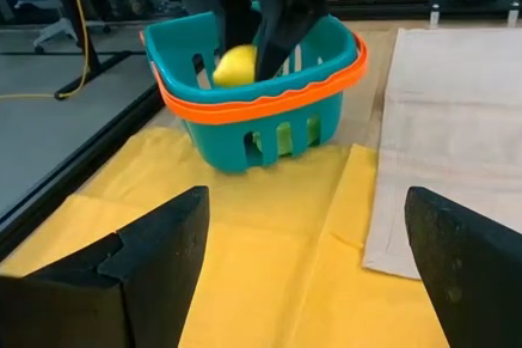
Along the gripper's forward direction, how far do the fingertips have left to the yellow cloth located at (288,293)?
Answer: 87 millimeters
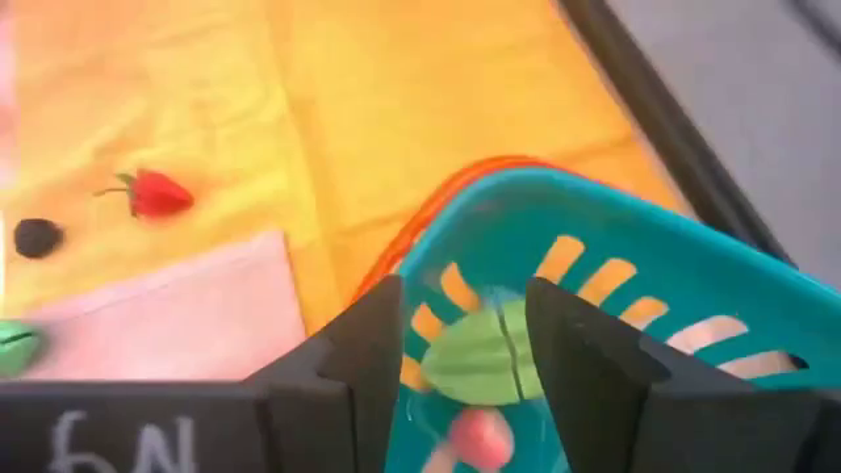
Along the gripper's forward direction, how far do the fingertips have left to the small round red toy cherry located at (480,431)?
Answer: 73 millimeters
